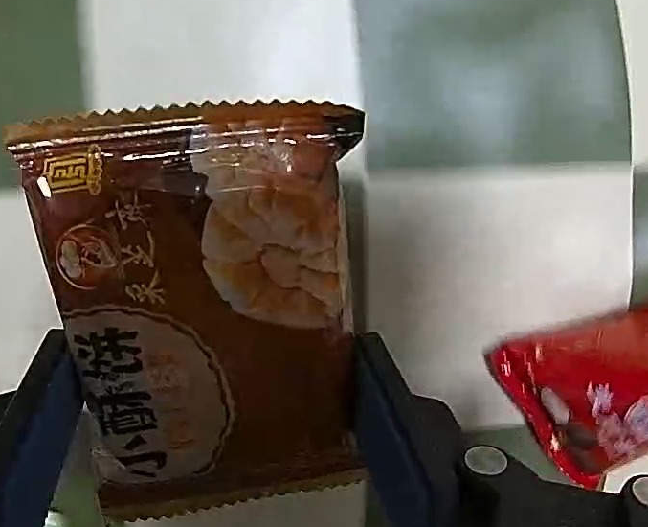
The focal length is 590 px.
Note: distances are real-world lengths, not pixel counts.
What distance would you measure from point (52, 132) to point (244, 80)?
77 mm

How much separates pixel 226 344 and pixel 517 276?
0.289ft

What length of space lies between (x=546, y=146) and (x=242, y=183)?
0.308ft

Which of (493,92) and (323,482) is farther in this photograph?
(493,92)

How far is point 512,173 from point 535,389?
58 mm

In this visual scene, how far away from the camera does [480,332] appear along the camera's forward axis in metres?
0.159

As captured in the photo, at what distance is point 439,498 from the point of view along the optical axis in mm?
75

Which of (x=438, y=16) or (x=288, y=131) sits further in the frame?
(x=438, y=16)

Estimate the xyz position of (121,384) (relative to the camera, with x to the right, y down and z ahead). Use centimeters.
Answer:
(-3.6, 2.3, 10.2)

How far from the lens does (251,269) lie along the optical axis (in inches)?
3.98

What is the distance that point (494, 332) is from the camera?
0.158 metres

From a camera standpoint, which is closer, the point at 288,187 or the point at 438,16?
the point at 288,187

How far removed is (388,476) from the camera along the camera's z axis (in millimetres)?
91

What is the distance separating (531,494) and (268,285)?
0.184 ft

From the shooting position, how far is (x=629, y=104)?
0.486ft

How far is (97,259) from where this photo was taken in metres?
0.095

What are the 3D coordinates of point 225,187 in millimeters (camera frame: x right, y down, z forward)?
(-16, -13, 97)

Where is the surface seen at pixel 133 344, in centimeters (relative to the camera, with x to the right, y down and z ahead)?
(-3.3, 1.5, 10.1)

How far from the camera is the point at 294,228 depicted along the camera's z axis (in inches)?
3.96

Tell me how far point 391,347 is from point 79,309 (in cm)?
9.0

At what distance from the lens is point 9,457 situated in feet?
0.236
